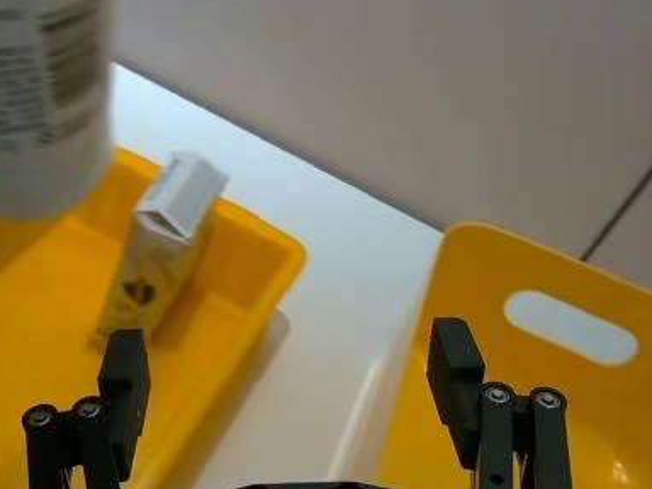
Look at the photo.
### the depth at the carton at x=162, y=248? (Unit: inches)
13.3in

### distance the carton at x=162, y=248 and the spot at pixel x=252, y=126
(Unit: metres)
0.289m

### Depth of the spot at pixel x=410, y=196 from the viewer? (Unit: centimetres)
59.1cm

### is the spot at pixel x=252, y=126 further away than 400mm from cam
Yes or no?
yes

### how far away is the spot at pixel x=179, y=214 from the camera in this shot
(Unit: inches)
13.3in

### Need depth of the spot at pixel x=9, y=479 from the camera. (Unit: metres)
0.322m

